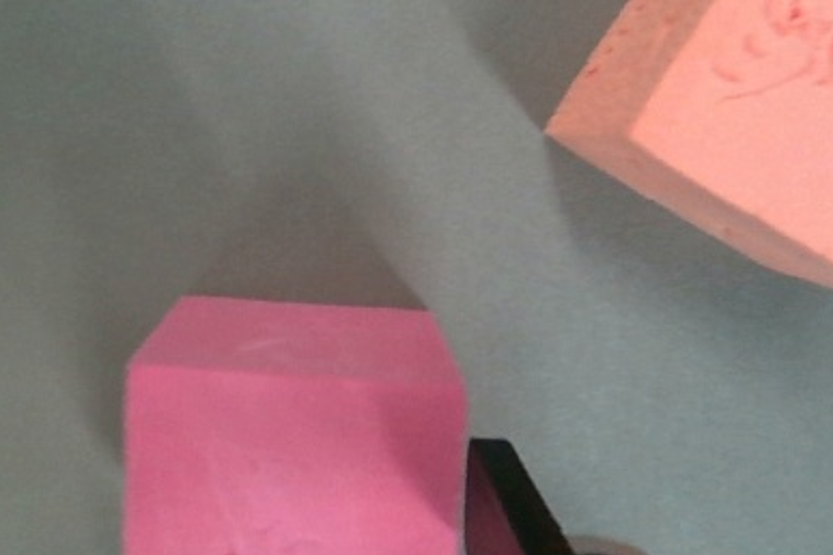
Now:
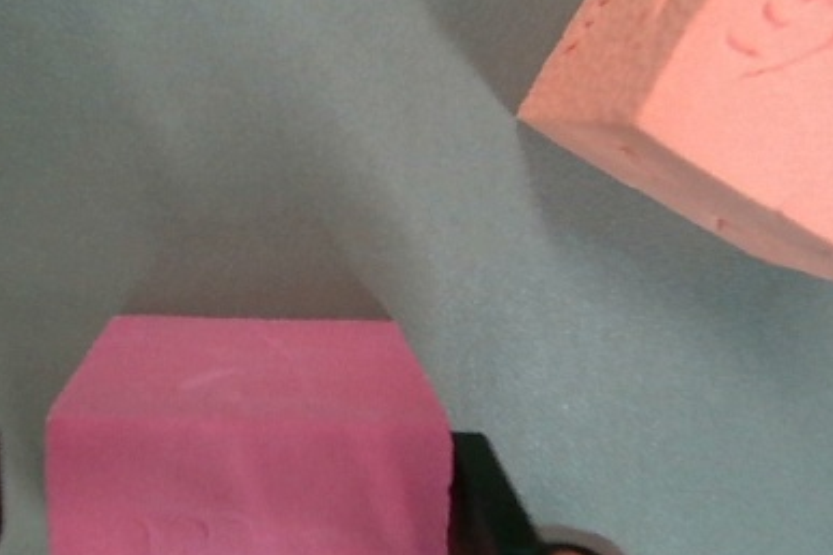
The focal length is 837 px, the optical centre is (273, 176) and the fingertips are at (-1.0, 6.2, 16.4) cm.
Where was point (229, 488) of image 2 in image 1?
[276, 433]
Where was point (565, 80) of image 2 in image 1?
[584, 100]
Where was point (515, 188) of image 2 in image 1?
[543, 196]
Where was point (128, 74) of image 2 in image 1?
[202, 86]
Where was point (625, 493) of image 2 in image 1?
[639, 478]
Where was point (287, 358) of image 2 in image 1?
[331, 333]
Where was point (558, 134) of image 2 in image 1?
[579, 148]
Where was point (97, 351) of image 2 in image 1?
[169, 321]
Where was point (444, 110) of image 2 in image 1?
[479, 125]
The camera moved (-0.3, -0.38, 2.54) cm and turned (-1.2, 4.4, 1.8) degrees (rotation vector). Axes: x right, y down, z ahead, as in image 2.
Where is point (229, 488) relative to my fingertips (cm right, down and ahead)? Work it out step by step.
In image 1: (276, 433)
Lens distortion: small
Without the rotation = (276, 433) rotated by (1.2, -4.4, -1.8) degrees = (220, 415)
Disparity in y = 415 - 488 = -73 px
Pixels from centre = 415 - 176 = 239 px
Depth = (focal length · move down - pixels from centre · move ahead) / disparity = (837 · (-0.38) - 239 · 2.54) / (-73) = (-318.06 - 607.06) / (-73) = -925.12 / (-73) = 12.7 cm
Right of the camera = (x - centre x) · depth / focal length = (229 - 273) · 12.7 / 837 = -0.7 cm
Down from the camera = (y - centre y) · depth / focal length = (488 - 176) · 12.7 / 837 = 4.7 cm
Offset = (right, down, depth) - fingertips = (-0.7, 4.7, 12.7) - (-1.0, 6.2, 16.4) = (0.3, -1.5, -3.7) cm
Is that point where the fingertips would close? maybe
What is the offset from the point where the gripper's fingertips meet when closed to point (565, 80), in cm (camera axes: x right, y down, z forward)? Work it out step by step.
In image 1: (584, 100)
Lens distortion: small
Without the rotation = (584, 100) rotated by (1.2, -4.4, -1.8) degrees = (511, 76)
Disparity in x = 511 - 565 = -54 px
Pixels from centre = 511 - 273 = 238 px
Depth = (focal length · move right - pixels from centre · move ahead) / disparity = (837 · (-0.3) - 238 · 2.54) / (-54) = (-251.1 - 604.52) / (-54) = -855.62 / (-54) = 15.8 cm
Right of the camera = (x - centre x) · depth / focal length = (565 - 273) · 15.8 / 837 = 5.5 cm
Down from the camera = (y - centre y) · depth / focal length = (80 - 176) · 15.8 / 837 = -1.8 cm
Offset = (right, down, depth) - fingertips = (5.5, -1.8, 15.8) - (-1.0, 6.2, 16.4) = (6.5, -8.0, -0.6) cm
Is that point where the fingertips would close? no
